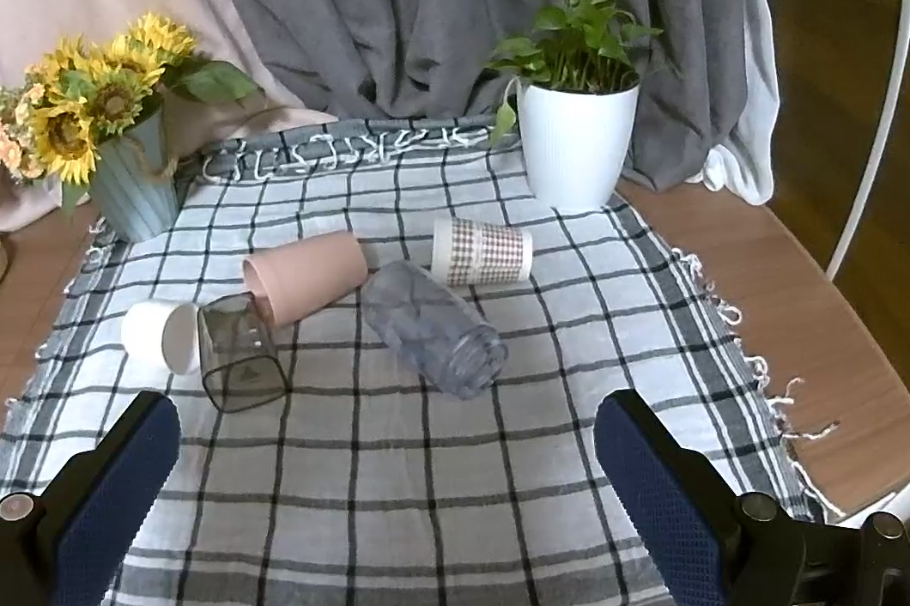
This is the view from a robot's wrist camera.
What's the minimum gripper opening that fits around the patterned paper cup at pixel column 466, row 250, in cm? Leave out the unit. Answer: 5.7
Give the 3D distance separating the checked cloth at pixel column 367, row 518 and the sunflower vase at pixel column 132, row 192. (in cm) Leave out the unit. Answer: 48.1
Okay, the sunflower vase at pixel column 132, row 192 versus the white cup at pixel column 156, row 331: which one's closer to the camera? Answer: white cup
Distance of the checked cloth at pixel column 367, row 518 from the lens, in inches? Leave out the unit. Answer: 13.4
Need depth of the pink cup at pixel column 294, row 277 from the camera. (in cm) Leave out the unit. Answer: 47.1
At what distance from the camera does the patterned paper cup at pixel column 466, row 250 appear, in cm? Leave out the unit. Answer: 48.1
